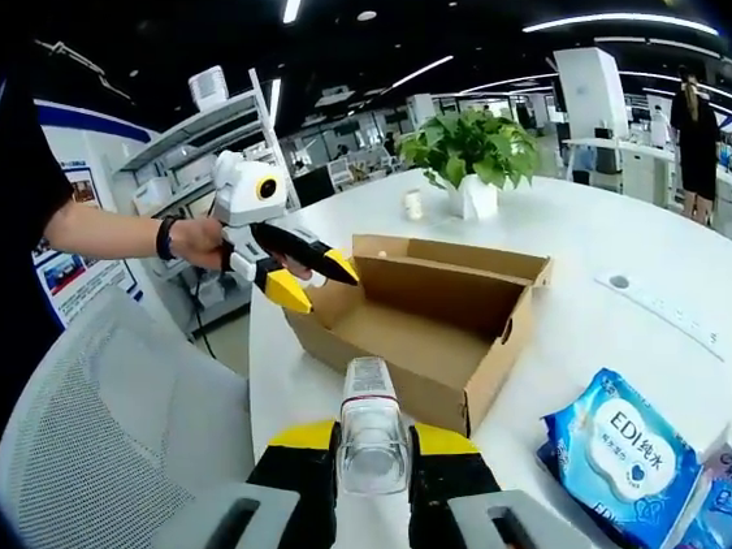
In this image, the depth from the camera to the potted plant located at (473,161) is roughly 58.3 cm.
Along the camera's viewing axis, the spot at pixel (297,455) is 6.9 cm out.
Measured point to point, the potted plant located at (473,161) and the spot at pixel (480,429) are 57.6 cm apart.
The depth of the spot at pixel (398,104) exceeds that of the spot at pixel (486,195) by 457.5 cm.
